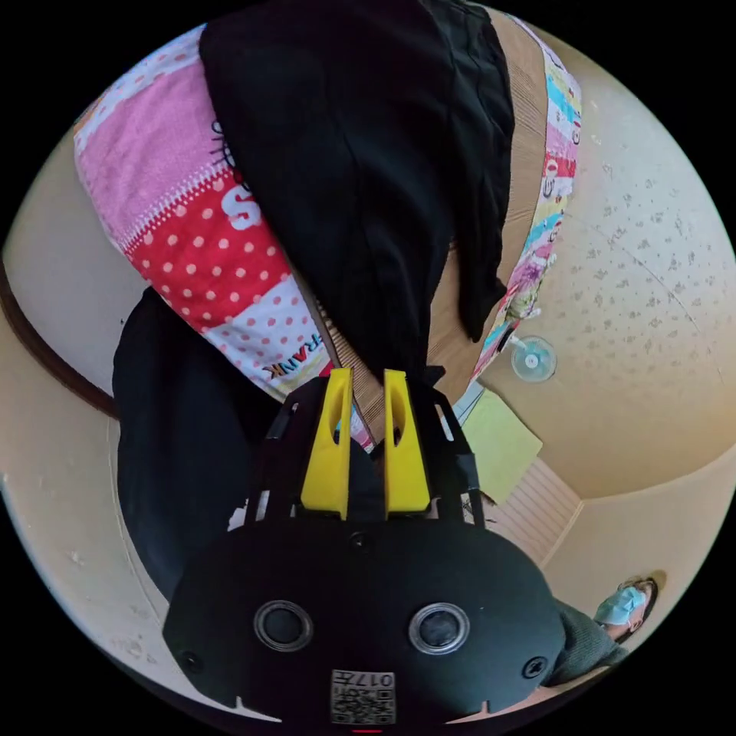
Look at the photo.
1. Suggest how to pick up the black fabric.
Pinch a fold gently and lift slowly.
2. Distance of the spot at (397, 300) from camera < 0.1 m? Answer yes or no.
no
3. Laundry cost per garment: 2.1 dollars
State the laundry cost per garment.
2.1 dollars
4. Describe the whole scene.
A fisheye view looks past a black gripper with two yellow fingers towards black cloth spread over a brown surface and a colourful patterned fabric with dots and lettering. Pale surfaces surround it, with a round light-blue object and a yellow-green sheet to the right. A person wearing a light-blue face mask is partly visible at the lower right.
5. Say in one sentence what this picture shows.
A black gripper with yellow fingertips is held at a piece of black fabric lying over a colourful patterned cloth and a brown ridged surface.
